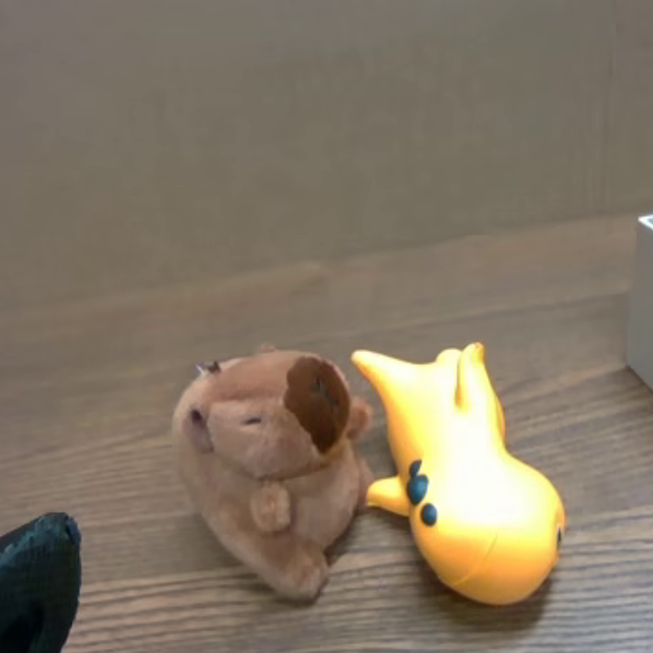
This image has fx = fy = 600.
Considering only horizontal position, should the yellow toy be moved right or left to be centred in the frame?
left
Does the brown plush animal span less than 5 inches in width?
Yes
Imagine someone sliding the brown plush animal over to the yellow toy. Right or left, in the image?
right
